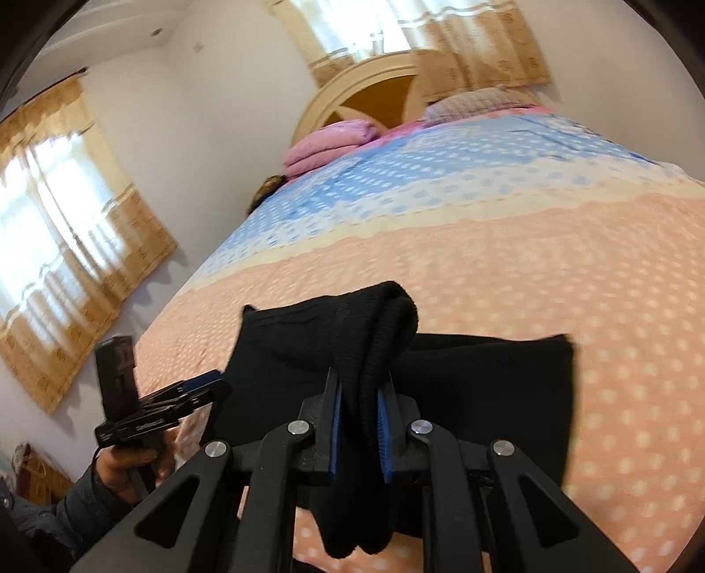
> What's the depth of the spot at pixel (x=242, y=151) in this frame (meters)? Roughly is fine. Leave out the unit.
2.02
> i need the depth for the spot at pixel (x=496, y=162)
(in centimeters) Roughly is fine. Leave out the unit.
47
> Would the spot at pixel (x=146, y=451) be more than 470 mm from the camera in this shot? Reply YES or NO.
NO.
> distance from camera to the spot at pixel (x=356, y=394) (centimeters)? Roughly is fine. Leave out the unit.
11
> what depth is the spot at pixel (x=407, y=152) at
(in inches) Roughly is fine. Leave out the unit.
33
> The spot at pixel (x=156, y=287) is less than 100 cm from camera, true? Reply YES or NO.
NO.
